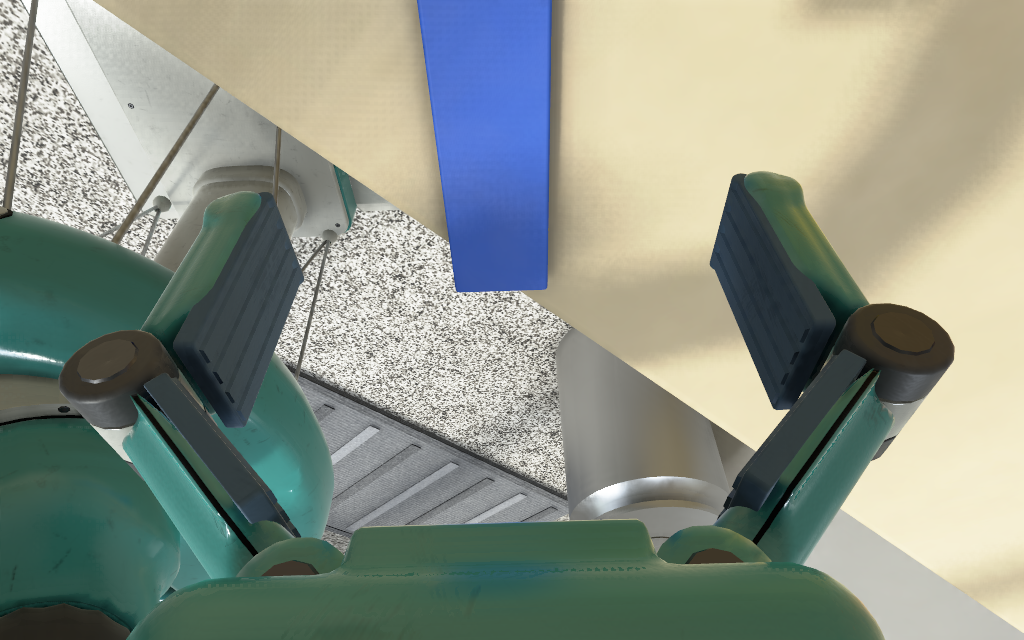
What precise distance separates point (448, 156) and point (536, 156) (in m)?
0.039

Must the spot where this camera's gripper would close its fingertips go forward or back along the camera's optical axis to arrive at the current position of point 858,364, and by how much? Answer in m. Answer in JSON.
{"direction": "back", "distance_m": 0.046}

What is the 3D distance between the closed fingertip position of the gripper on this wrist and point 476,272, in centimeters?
18.0

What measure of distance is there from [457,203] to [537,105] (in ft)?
0.198

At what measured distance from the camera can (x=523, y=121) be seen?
25.3 cm

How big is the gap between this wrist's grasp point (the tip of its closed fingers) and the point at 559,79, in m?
0.145

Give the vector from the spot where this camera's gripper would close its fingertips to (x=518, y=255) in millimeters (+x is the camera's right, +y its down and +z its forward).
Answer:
(5, -12, 171)

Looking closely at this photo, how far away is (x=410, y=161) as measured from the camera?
28.0 centimetres

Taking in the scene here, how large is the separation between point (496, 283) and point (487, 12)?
0.445 ft

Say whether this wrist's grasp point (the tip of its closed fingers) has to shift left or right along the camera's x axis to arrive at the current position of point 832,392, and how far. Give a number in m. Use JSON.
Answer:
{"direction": "right", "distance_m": 0.047}

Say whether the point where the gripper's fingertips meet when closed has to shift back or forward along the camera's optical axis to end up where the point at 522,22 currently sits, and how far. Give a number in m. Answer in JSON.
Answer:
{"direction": "forward", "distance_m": 0.090}

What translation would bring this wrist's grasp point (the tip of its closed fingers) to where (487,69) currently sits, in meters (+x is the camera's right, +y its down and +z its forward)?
(-0.008, -0.078, 0.103)

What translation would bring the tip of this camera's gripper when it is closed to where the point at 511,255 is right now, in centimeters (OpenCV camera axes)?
(0.2, -1.2, 17.1)

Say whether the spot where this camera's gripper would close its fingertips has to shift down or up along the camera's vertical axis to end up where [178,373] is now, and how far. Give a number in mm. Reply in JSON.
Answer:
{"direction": "down", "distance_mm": 30}

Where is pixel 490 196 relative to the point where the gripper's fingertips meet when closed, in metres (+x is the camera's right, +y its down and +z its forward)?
(-0.008, -0.037, 0.145)

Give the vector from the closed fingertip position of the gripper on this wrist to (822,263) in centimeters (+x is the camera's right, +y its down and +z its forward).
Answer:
(5.5, 1.1, -3.2)

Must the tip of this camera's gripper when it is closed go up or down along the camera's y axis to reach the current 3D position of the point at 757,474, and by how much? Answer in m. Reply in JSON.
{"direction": "down", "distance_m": 0.041}

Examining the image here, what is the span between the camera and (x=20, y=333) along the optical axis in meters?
0.342

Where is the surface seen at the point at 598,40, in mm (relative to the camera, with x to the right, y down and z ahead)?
(35, -113, 242)

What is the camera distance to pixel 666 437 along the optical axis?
1.263m
